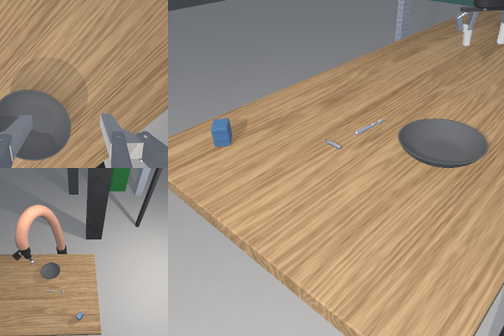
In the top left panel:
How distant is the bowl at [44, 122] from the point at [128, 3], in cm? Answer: 28.1 cm
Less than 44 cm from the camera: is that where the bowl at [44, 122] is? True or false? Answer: true
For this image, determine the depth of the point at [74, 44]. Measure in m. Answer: 0.250 m
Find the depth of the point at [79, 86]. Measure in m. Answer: 0.270 m
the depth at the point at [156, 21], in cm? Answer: 24.9 cm
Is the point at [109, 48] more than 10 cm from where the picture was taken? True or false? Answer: true
